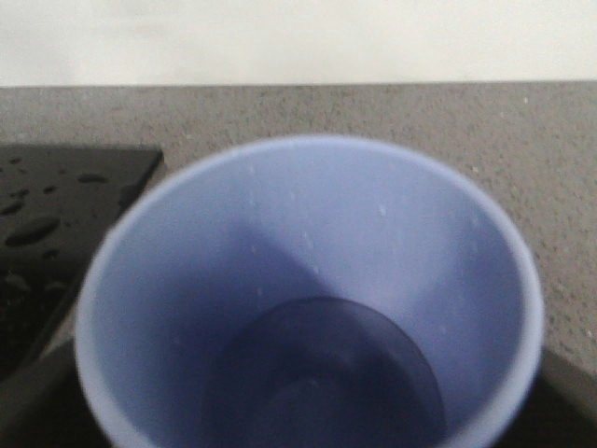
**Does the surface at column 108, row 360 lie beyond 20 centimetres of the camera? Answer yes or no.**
No

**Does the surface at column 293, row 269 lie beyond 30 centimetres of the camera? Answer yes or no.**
No

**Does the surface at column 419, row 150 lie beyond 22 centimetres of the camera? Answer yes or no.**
Yes

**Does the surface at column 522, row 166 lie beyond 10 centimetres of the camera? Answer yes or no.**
Yes

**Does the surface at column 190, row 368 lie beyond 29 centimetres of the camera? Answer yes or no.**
No

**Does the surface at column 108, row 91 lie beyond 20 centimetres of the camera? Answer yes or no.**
Yes

